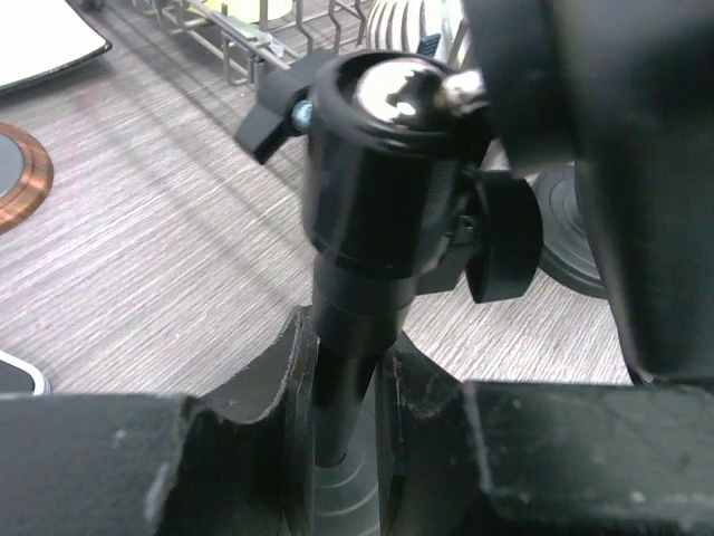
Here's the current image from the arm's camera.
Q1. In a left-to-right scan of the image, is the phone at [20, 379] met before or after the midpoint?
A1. Before

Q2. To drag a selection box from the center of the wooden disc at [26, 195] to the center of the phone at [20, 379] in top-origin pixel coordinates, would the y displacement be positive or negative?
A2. Positive

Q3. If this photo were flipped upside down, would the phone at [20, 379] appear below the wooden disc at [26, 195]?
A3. No

